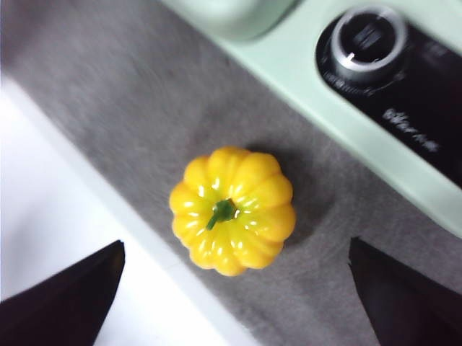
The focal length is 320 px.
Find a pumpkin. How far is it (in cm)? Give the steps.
Pixel: (232, 210)
Endpoints: (224, 147), (241, 272)
Apparent span = √((241 - 224)² + (272 - 147)²) = 126 px
Physical span ≈ 7.9 cm
Distance = focal length · physical span / apparent span = 320 · 7.9 / 126 = 20.1 cm
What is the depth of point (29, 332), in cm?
7.4
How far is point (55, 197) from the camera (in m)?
0.298
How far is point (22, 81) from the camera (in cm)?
31.8
